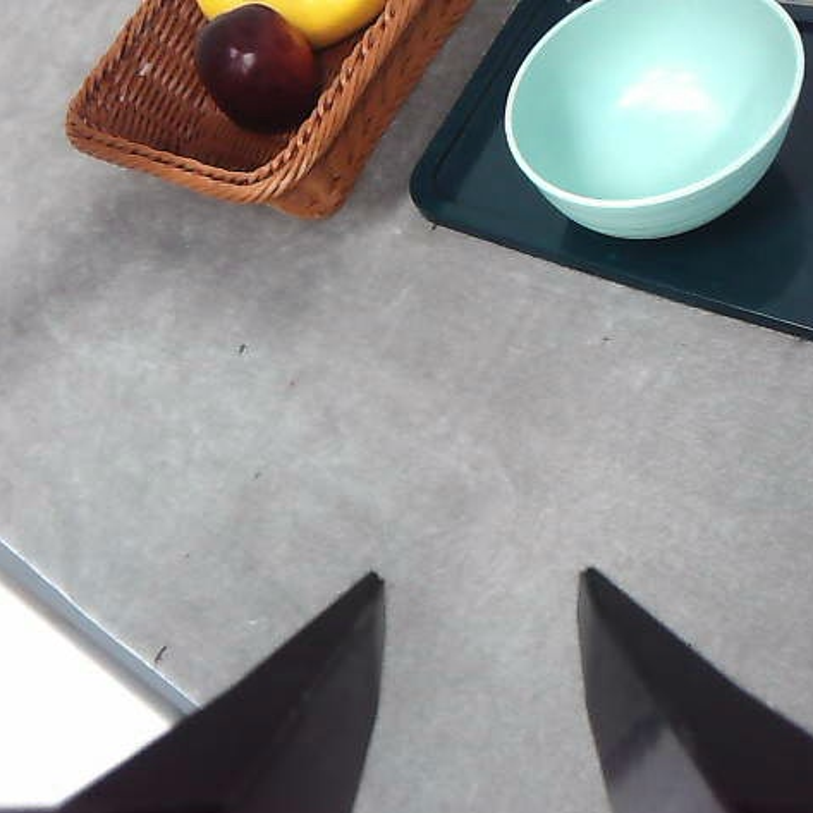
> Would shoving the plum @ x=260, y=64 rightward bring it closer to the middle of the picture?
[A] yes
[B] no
[A]
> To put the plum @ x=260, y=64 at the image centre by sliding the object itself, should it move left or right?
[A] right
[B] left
[A]
